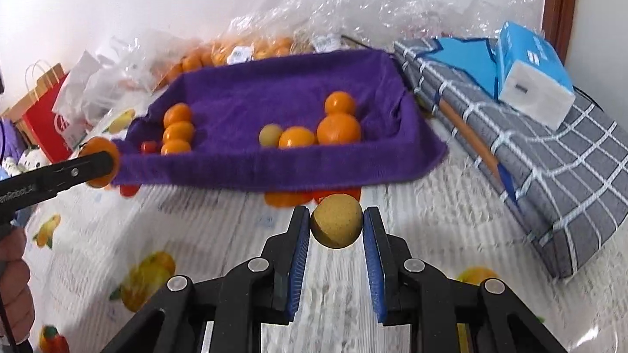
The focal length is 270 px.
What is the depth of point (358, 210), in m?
0.116
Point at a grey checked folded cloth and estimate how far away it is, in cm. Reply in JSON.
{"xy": [525, 146], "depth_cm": 17.8}
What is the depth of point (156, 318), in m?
0.050
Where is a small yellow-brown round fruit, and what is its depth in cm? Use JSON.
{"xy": [337, 226], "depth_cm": 10.9}
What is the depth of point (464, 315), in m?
0.063
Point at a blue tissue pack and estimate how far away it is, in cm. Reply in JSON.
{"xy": [532, 72], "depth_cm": 21.2}
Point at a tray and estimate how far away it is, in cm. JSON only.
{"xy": [287, 85], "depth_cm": 36.4}
